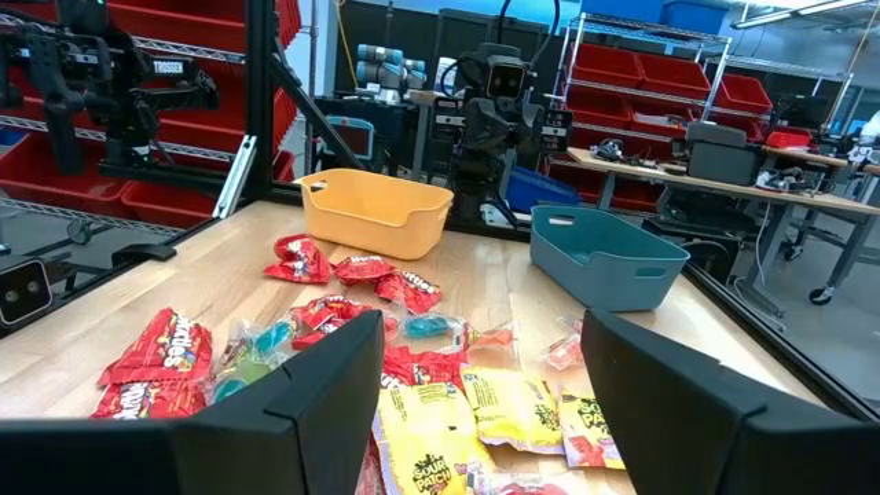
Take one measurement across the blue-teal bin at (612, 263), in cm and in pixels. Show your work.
Real span ≈ 20.9 cm
Opposite edges: (532, 229), (667, 292)
Apparent span = sqrt((667 - 532)^2 + (292 - 229)^2) = 149 px
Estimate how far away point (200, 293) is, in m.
0.448
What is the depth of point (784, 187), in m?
2.758
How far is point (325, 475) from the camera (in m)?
0.069
